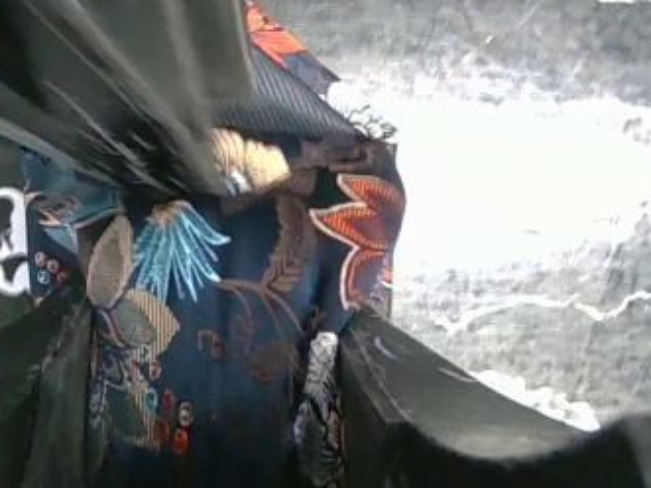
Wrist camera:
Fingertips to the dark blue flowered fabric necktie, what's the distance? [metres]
0.033
